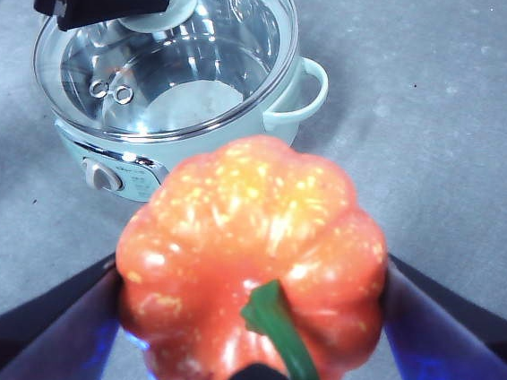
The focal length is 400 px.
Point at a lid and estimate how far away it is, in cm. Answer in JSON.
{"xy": [117, 82], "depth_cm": 46.8}
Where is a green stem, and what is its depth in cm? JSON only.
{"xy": [265, 313], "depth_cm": 8.8}
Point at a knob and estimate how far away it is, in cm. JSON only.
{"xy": [99, 176], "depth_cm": 35.5}
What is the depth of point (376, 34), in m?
0.545
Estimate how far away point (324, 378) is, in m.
0.066
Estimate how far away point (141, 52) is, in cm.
47.1
